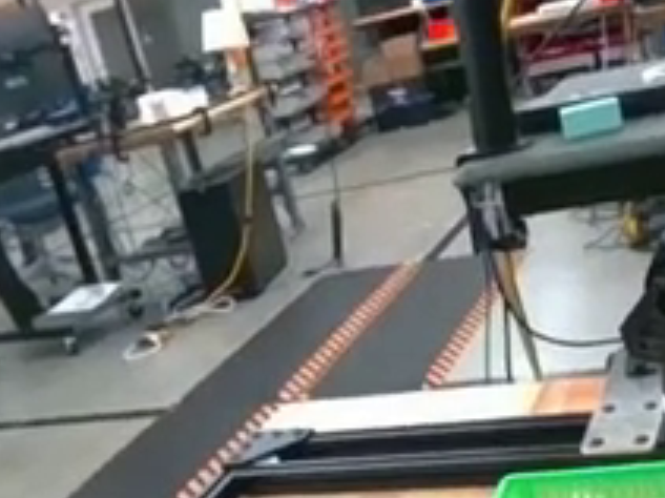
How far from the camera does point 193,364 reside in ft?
13.74

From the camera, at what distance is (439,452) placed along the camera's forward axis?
0.79 m

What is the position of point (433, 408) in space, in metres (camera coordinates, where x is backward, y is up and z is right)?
(-0.887, -0.140, 0.088)

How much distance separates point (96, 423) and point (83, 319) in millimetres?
1276

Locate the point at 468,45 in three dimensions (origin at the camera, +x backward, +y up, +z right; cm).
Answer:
(-112.9, 21.4, 14.5)

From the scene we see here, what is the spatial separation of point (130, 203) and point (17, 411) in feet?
5.34

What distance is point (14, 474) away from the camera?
137.99 inches

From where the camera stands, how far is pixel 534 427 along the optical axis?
767 millimetres

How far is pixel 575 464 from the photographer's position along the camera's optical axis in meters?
0.70

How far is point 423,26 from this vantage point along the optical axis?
18.486 feet

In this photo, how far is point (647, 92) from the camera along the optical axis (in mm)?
1156

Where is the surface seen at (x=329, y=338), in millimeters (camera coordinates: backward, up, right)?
(-4021, -360, -12)

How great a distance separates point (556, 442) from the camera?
74.9 cm

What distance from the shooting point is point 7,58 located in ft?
15.93

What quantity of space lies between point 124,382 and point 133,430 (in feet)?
1.91

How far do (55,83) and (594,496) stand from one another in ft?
15.55
